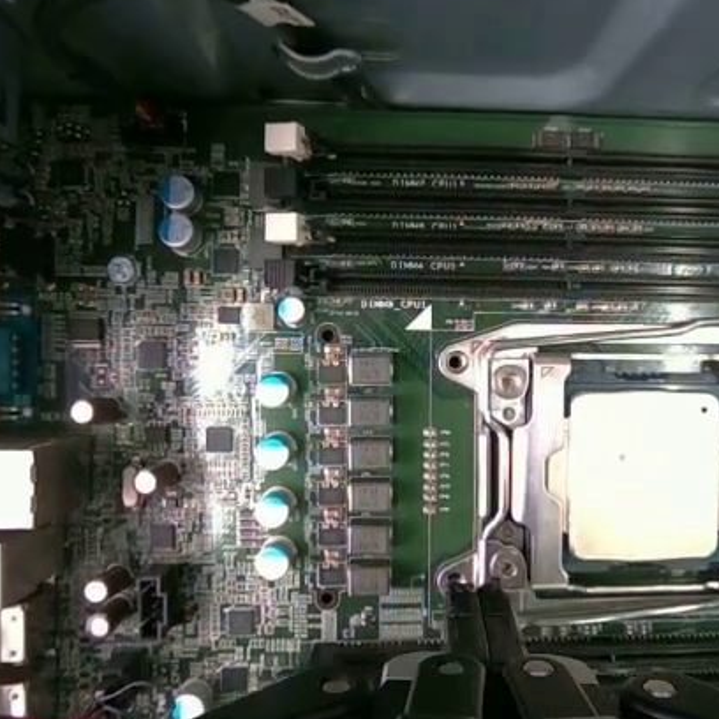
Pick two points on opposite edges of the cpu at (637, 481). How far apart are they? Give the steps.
Actual span ≈ 4.3 cm
Edge pixels: (637, 392), (637, 561)
Apparent span = 561 - 392 = 169 px
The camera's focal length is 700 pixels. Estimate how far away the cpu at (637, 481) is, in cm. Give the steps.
Depth = focal length * actual span / apparent span = 700 * 4.3 / 169 = 17.8 cm
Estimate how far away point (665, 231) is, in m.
0.181
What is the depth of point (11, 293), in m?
0.171
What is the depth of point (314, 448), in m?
0.178
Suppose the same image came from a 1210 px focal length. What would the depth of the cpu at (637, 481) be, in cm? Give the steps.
Depth = focal length * actual span / apparent span = 1210 * 4.3 / 169 = 30.8 cm
